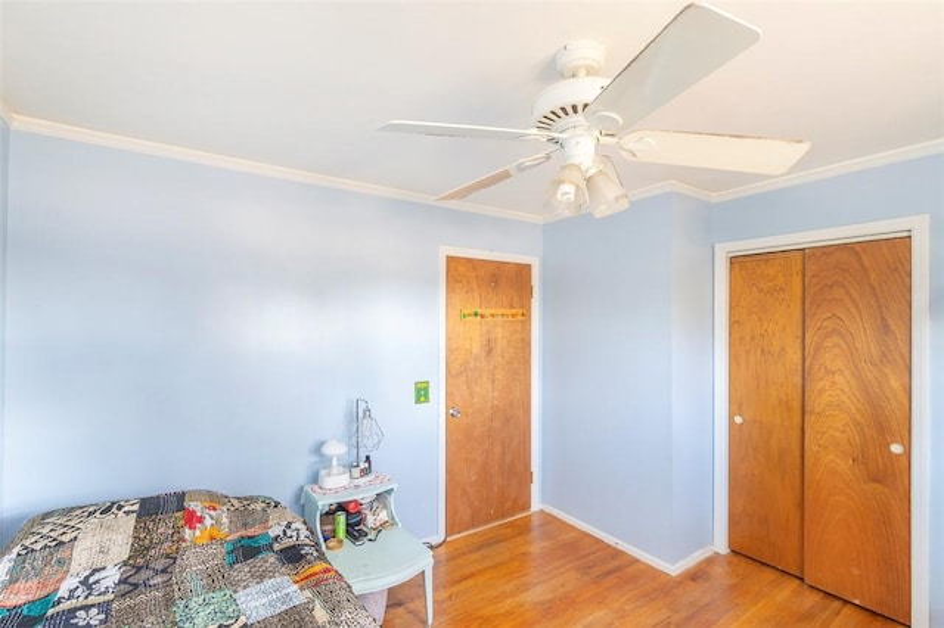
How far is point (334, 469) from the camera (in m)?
2.402
